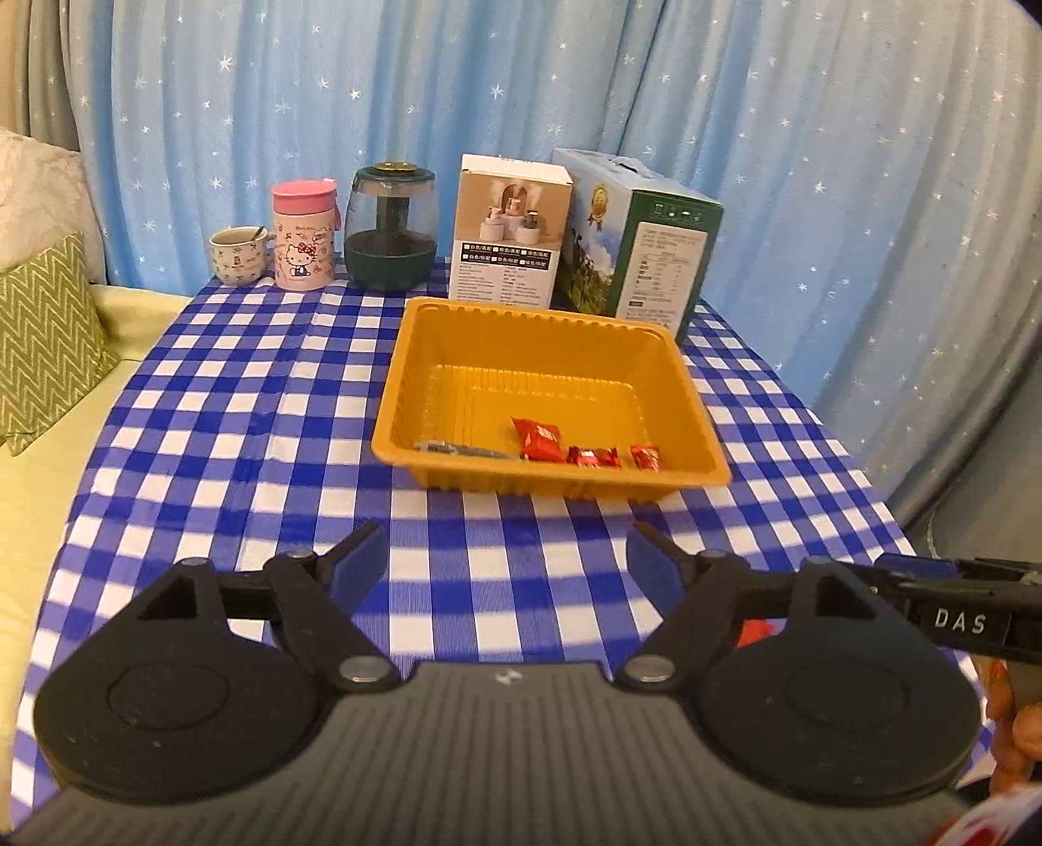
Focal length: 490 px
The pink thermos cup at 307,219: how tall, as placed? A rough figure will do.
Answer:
It stands 5 inches high.
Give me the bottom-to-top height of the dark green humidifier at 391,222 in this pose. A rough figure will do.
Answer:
It stands 6 inches high.
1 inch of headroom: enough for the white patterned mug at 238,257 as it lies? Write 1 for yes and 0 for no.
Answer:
0
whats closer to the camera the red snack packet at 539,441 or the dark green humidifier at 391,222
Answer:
The red snack packet, it seems.
